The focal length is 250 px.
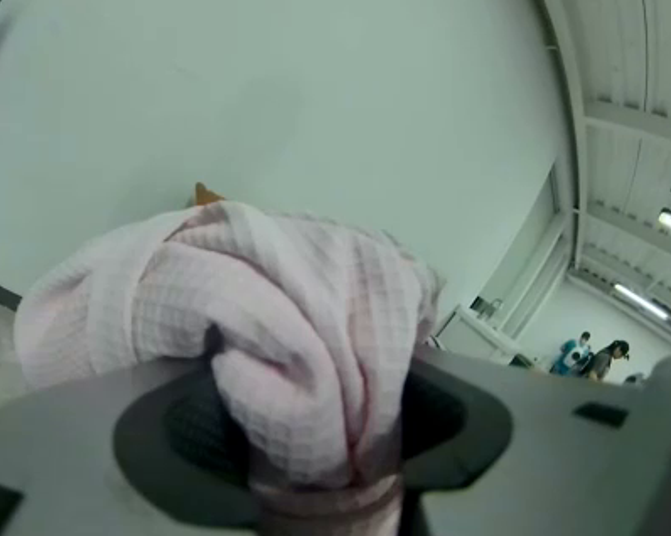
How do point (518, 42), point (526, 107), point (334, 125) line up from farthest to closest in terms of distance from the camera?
point (526, 107) → point (518, 42) → point (334, 125)

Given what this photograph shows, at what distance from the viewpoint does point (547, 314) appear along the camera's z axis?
3.99 metres

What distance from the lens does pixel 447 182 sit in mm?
1175

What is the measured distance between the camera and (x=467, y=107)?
1.00m

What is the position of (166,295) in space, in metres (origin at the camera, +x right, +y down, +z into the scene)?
(-0.060, 0.012, 0.082)

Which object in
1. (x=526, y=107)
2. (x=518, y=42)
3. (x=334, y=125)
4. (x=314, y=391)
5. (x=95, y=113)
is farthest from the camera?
(x=526, y=107)

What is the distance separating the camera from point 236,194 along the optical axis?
72.2 cm

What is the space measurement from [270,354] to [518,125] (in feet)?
6.34

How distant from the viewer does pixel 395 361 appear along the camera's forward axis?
0.285 ft

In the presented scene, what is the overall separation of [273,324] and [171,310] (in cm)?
3.8

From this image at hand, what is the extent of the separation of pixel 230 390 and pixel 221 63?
2.510 ft

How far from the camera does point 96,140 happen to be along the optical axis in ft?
1.47

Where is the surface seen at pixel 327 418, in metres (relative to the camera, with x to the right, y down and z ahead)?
(-0.002, 0.054, 0.087)

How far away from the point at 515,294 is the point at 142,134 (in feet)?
13.52

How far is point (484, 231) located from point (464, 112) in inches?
34.17

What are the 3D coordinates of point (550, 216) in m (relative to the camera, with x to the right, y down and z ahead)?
(2.993, -0.576, 2.934)

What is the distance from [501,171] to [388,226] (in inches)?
37.78

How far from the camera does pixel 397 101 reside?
0.81m

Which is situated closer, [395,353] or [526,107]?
[395,353]

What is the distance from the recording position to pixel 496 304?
101.23 inches

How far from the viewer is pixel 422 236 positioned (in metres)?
1.28

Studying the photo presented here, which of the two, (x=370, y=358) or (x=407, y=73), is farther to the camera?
(x=407, y=73)
